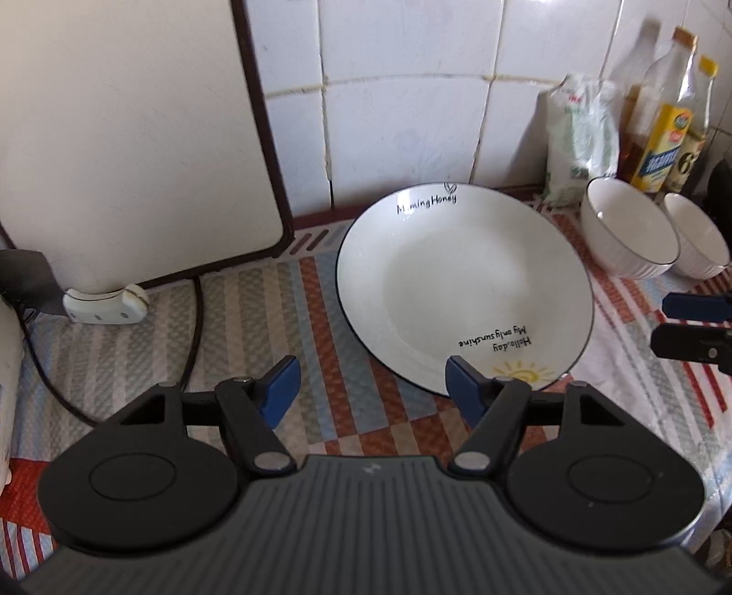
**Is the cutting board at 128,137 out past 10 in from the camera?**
nope

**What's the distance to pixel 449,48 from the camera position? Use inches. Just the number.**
8.7

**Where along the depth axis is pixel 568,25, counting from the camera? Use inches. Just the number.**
8.1

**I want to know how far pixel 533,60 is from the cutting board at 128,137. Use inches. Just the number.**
13.2

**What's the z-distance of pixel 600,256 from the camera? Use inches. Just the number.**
10.3

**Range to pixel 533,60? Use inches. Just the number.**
9.4

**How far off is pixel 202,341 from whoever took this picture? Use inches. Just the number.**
9.4

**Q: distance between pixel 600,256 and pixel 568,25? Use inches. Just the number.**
8.8

